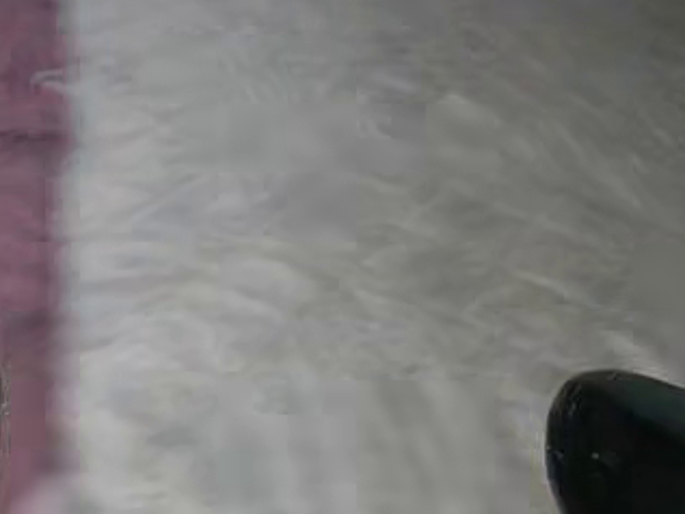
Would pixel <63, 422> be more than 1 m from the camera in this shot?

no

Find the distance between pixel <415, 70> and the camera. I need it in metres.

1.083 m, roughly.

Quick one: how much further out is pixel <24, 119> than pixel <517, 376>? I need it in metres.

Just about 0.112 m.

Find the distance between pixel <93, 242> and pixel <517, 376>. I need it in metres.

About 0.340 m.

